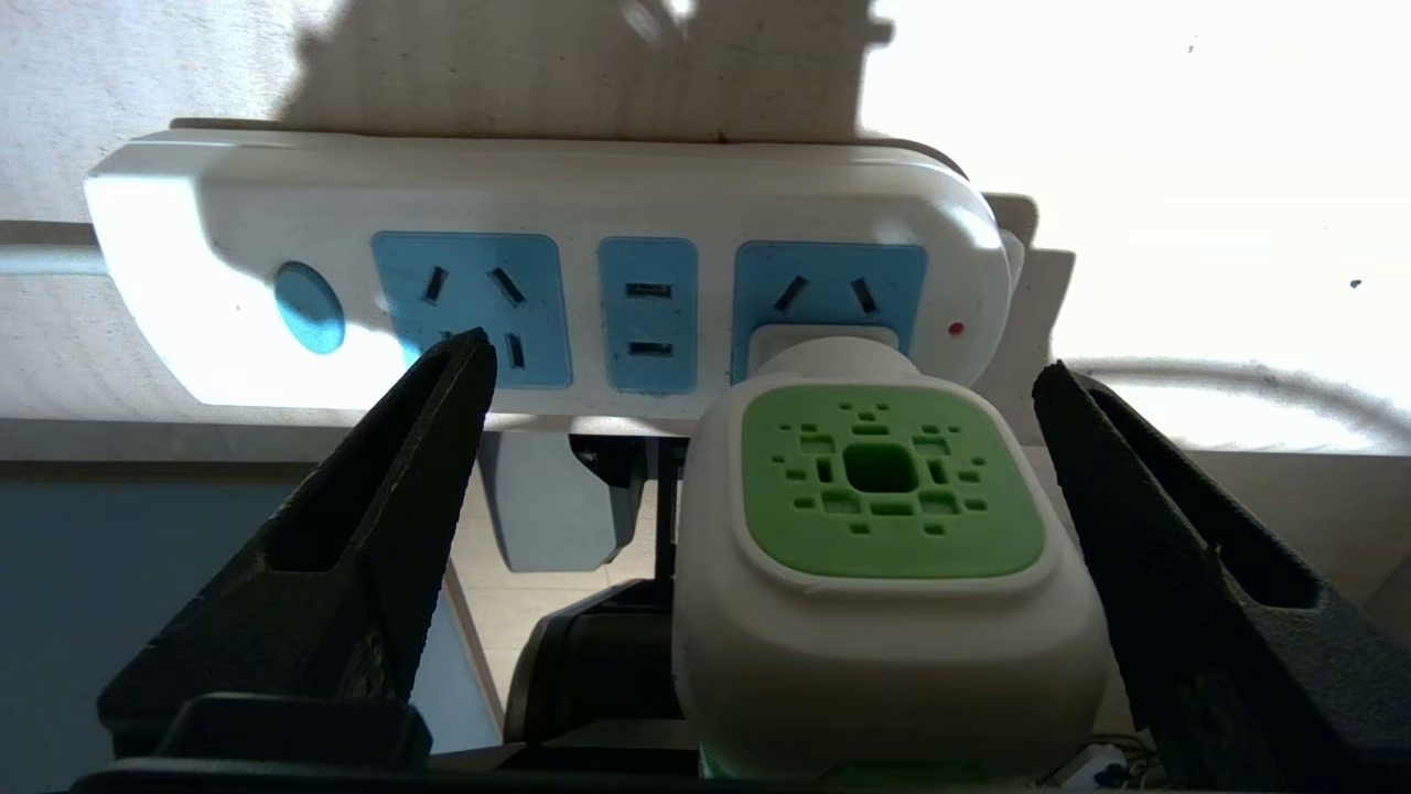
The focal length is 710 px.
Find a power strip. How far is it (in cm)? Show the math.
Location: (311, 249)
Edge pixels: (549, 415), (555, 142)
Apparent size = √((555 − 549)² + (415 − 142)²) = 273 px
Physical size ≈ 6.1 cm
Distance from the camera = focal length × physical size ÷ apparent size = 710 × 6.1 ÷ 273 = 15.9 cm
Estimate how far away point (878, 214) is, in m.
0.140
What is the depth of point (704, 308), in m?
0.152
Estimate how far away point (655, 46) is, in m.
0.145
